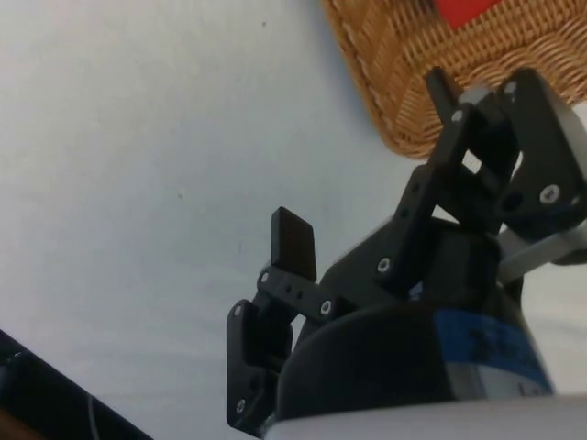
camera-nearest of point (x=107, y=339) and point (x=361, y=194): Point (x=361, y=194).
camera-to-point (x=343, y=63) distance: 43 centimeters.
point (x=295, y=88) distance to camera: 44 centimeters.
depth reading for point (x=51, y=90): 44 centimeters.
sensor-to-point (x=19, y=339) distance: 66 centimeters.
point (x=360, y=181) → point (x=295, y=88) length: 11 centimeters.
